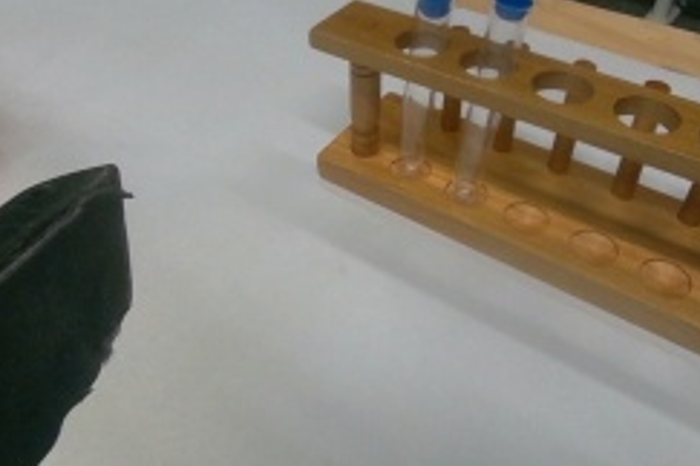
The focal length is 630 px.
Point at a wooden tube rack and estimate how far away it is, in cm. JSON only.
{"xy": [629, 245], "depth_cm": 26.4}
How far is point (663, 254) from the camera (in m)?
0.260
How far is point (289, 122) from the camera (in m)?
0.356
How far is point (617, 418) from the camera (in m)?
0.222
